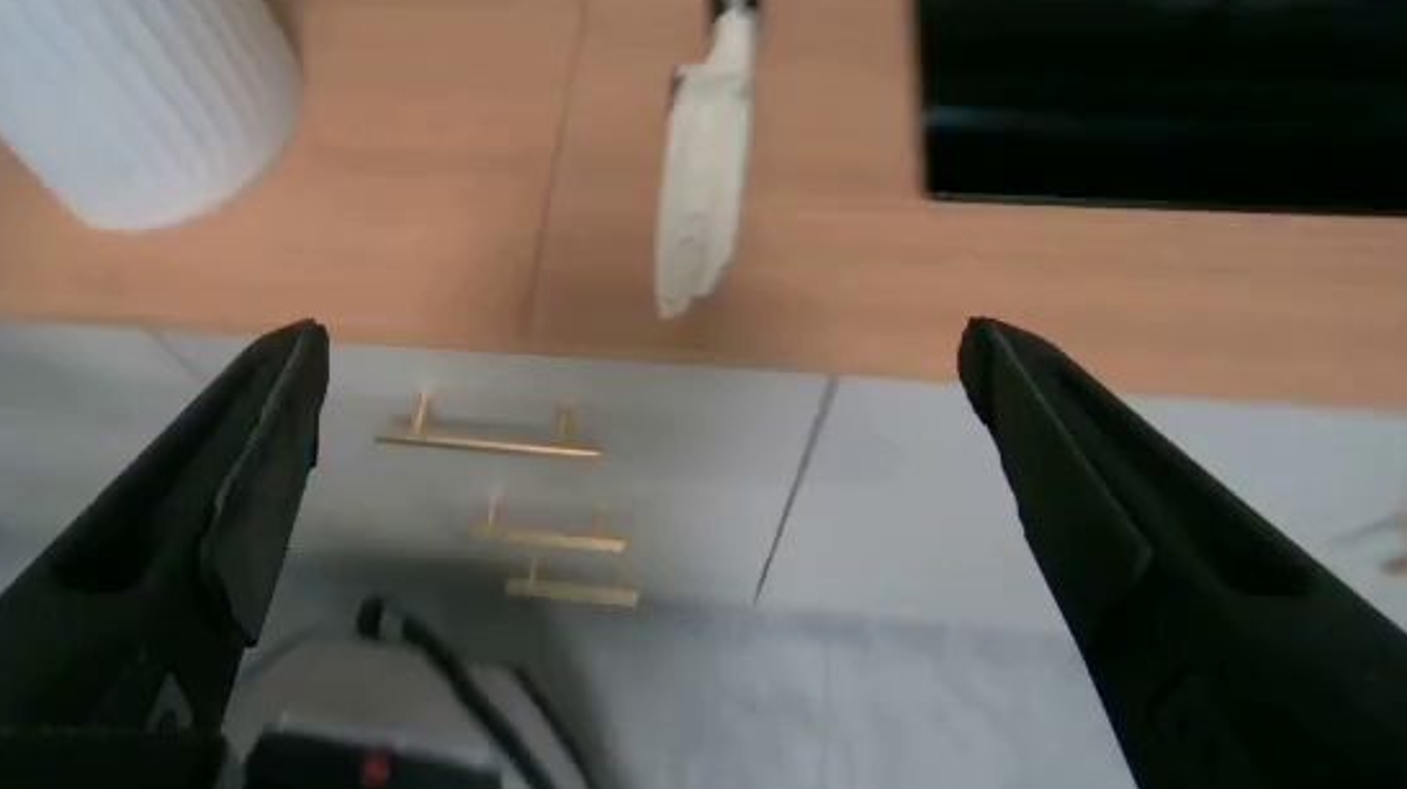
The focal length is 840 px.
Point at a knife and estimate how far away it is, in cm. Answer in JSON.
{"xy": [706, 132], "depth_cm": 43.2}
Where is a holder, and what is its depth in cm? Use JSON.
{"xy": [63, 42], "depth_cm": 34.5}
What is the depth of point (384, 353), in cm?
42.9
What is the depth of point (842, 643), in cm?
105.9
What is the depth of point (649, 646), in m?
1.097
